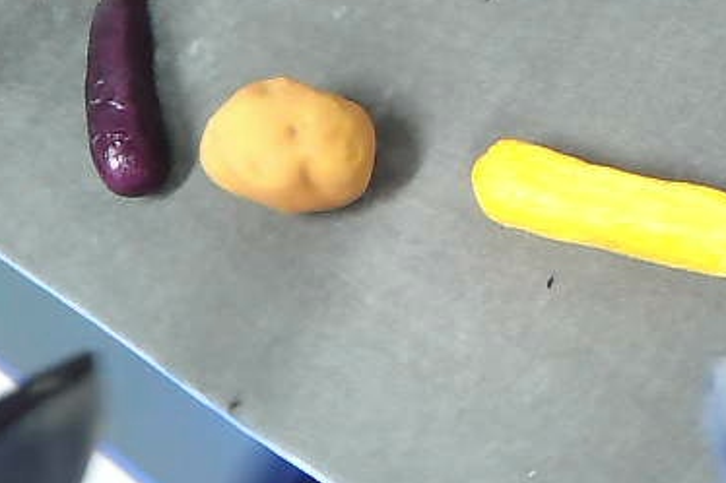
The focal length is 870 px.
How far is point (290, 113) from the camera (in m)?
0.41
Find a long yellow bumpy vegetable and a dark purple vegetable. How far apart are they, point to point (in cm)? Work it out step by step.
Long yellow bumpy vegetable: pixel (536, 189), depth ≈ 37.9 cm
Dark purple vegetable: pixel (123, 101), depth ≈ 47.1 cm
Offset in the image plane ≈ 21.4 cm
Depth offset = 47.1 − 37.9 = 9.2 cm
Straight-line distance = √(offset in the image plane² + depth offset²) = √(21.4² + 9.2²) = 23.3 cm
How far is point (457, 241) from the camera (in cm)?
42.0
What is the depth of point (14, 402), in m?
0.11
